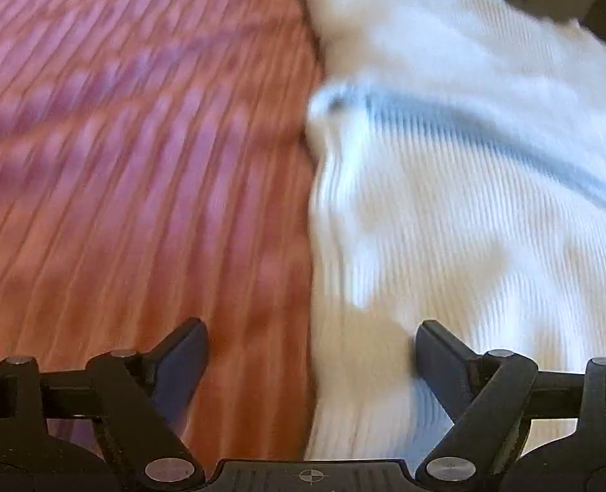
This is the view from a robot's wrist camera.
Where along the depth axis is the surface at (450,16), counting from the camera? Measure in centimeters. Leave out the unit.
31.5

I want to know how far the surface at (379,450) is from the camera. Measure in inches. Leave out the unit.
5.2

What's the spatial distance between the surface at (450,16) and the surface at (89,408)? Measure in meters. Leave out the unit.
0.344

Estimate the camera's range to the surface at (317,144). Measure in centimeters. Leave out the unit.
19.8

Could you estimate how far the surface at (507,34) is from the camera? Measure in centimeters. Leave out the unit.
32.6

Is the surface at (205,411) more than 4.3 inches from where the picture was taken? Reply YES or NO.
YES

